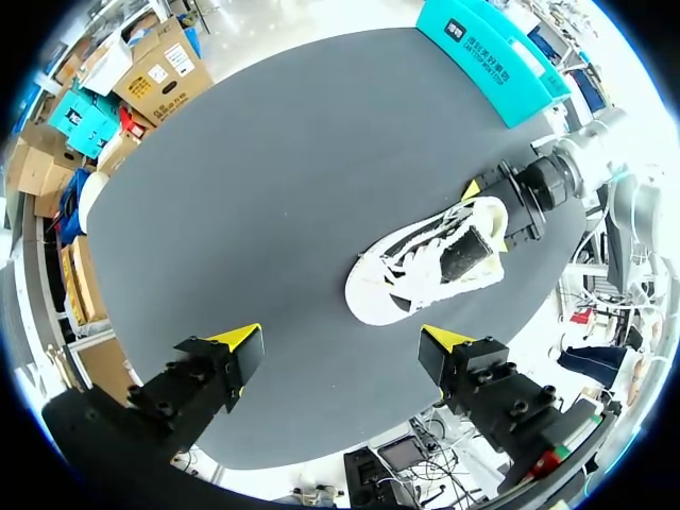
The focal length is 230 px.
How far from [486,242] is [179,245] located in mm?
399

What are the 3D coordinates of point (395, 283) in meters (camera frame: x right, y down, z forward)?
(0.057, 0.035, 0.231)

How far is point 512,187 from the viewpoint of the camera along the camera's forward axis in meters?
0.259

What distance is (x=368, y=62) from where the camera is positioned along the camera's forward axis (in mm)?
305

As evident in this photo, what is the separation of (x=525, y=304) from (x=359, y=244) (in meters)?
0.352

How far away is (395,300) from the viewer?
9.33 inches

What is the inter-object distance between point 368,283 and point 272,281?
126 mm

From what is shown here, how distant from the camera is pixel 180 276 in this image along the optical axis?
275 mm

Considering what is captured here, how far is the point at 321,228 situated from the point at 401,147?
6.74 inches

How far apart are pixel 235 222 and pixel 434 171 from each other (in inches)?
11.74

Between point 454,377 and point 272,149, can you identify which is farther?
point 272,149

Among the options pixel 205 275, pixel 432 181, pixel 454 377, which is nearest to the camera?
pixel 454 377

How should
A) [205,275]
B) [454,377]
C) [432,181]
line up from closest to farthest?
1. [454,377]
2. [205,275]
3. [432,181]

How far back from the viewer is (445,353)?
0.077m

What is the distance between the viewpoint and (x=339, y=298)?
0.292m

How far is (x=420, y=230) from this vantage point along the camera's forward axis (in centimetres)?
25.7

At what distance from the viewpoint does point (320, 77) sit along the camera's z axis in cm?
29.8

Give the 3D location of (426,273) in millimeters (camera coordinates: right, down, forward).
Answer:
(86, 24, 216)

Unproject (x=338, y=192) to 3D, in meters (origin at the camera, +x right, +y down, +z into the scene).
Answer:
(-0.005, -0.076, 0.295)

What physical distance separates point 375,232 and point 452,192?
0.140 metres

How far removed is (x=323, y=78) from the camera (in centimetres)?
29.8

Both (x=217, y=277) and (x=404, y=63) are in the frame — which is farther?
(x=404, y=63)

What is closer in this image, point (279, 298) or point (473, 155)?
point (279, 298)
